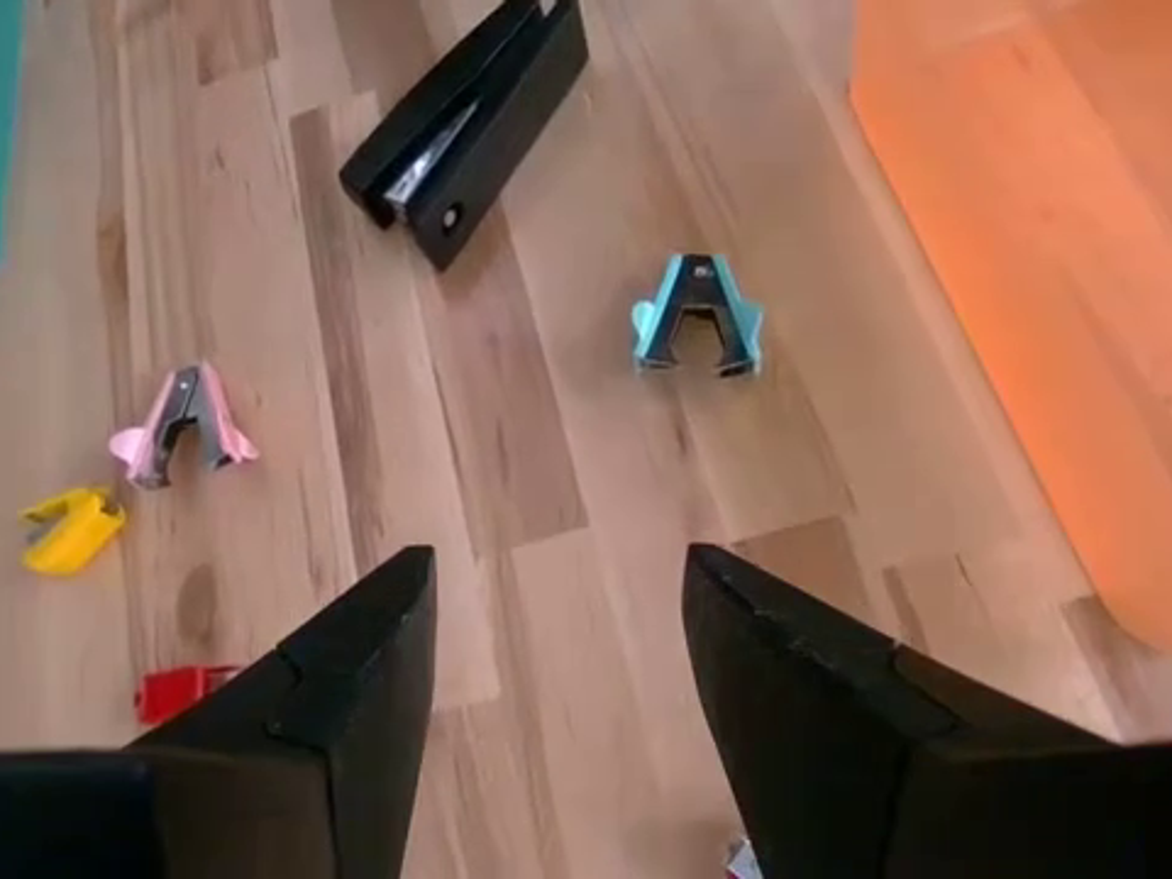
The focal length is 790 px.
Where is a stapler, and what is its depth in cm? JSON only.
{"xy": [428, 169], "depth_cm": 32.2}
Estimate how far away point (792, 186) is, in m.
0.311
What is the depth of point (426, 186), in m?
0.312
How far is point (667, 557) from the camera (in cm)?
27.4
